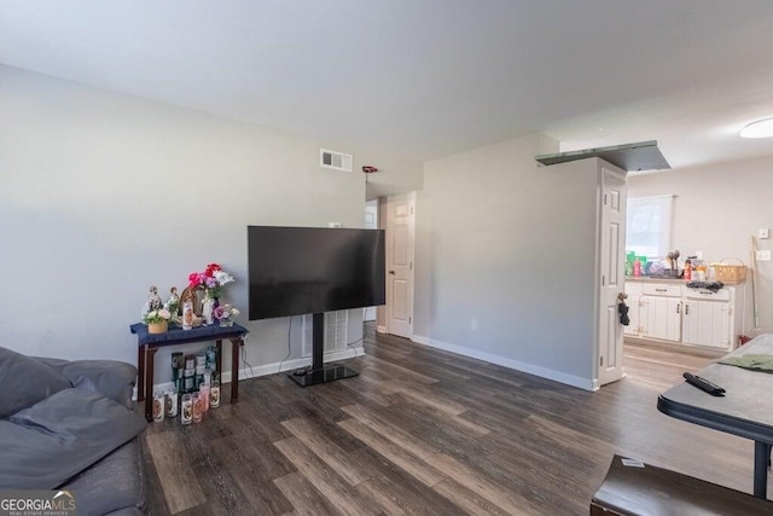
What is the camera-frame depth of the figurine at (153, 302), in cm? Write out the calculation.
Edges: (154, 285), (143, 320)
Real span parallel to the image plane ≈ 30.3 cm
Span in pixels = √((154 − 143)² + (320 − 285)²) = 37 px
Focal length ≈ 360 px
Distance = focal length × real span / span in pixels = 360 × 30.3 / 37 = 294.8 cm
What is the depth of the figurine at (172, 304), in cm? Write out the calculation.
Edges: (175, 286), (171, 321)
Real span parallel to the image plane ≈ 29.6 cm
Span in pixels = √((175 − 171)² + (321 − 286)²) = 35 px
Distance = focal length × real span / span in pixels = 360 × 29.6 / 35 = 304.5 cm
